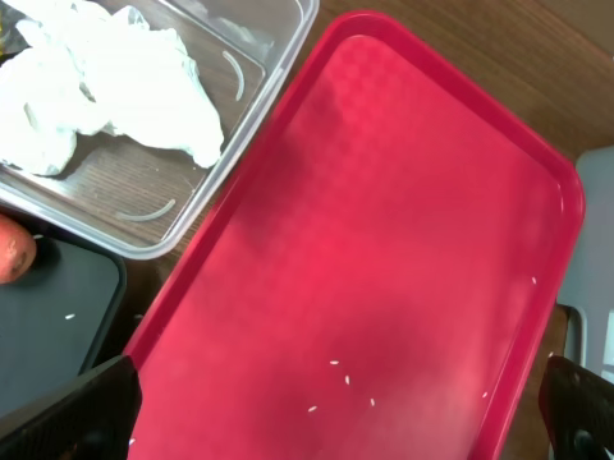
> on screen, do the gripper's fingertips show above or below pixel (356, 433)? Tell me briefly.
The gripper's fingertips appear above pixel (356, 433) in the image.
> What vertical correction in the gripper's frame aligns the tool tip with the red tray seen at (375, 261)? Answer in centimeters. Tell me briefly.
It's 9.9 centimeters down in the gripper's frame.
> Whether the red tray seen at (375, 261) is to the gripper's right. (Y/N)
Y.
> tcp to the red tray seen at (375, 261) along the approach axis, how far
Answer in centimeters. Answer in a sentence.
The gripper's remaining advance to be level with the red tray seen at (375, 261) is 22.3 centimeters.
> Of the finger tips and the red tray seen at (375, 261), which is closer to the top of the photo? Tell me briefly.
The red tray seen at (375, 261) is closer to the top edge than the finger tips.
